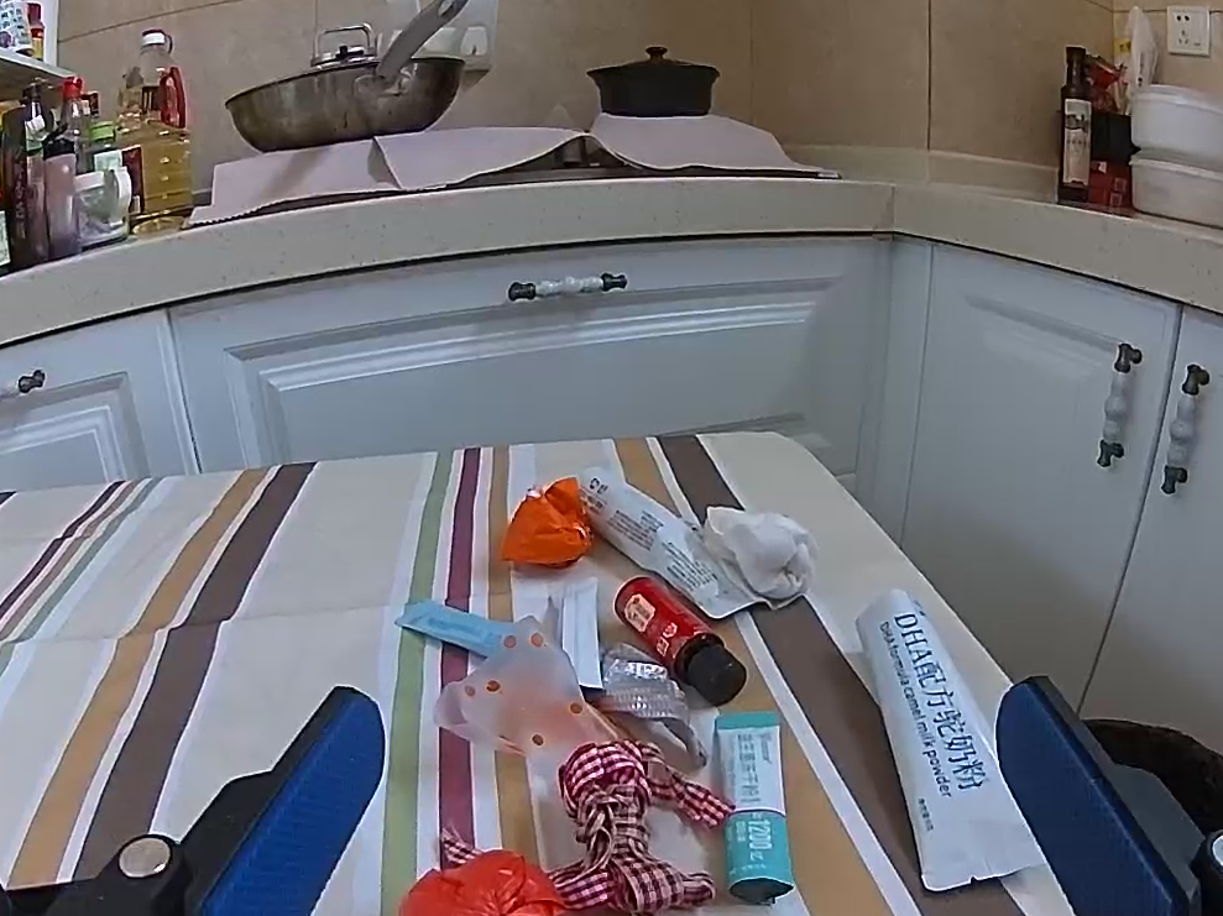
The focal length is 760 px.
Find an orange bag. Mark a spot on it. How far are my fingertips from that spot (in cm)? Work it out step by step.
Where the fingertips would meet: pixel (686, 680), depth ≈ 13.1 cm
Orange bag: pixel (549, 530), depth ≈ 36.4 cm
Forward = object depth - fingertip depth = 36.4 - 13.1 = 23.3 cm
Right of the fingertips ≈ -6.7 cm
Down from the fingertips ≈ -1.2 cm
Distance = √(forward² + right² + down²) = √(23.3² + (-6.7)² + (-1.2)²) = 24.3 cm
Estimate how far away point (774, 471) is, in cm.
49.9
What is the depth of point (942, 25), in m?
0.854
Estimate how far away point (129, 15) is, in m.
0.774
